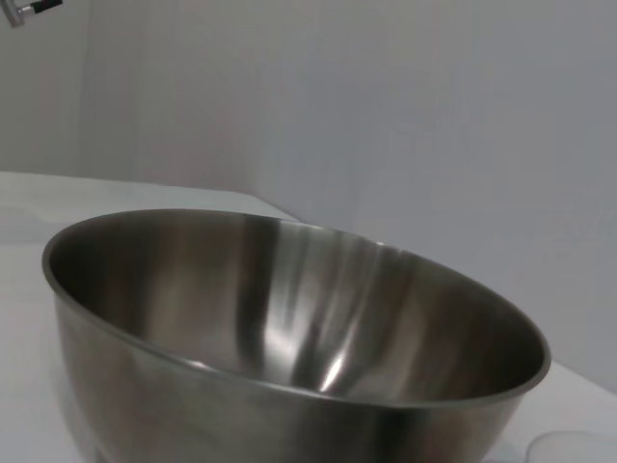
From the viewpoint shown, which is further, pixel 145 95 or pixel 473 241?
pixel 145 95

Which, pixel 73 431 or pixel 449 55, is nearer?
pixel 73 431

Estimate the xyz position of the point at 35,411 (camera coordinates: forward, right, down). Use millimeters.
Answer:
(288, -136, 87)

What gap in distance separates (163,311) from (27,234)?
0.873 ft

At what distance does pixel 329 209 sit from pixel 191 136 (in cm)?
46.4

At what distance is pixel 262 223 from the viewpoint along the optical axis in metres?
0.377

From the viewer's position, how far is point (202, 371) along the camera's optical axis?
17.2 centimetres

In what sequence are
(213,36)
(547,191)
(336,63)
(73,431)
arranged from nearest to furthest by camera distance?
(73,431)
(547,191)
(336,63)
(213,36)

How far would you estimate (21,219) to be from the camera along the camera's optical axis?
571mm

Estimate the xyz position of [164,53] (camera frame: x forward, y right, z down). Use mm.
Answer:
(1252, -321, -382)

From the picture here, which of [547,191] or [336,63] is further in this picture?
[336,63]

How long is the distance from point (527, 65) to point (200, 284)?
374 mm

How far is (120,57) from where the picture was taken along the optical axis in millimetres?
1479

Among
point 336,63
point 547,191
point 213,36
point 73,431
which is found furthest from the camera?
point 213,36

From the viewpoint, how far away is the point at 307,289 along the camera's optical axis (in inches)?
14.91

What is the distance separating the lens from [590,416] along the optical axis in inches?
16.66

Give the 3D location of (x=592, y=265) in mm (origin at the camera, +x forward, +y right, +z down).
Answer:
(491, 231, 27)

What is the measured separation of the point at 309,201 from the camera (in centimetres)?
81.0

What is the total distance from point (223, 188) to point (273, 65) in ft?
0.777

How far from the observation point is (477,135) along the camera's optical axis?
0.586 meters

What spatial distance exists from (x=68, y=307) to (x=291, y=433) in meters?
0.085

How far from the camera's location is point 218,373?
0.561ft

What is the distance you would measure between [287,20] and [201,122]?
0.302m
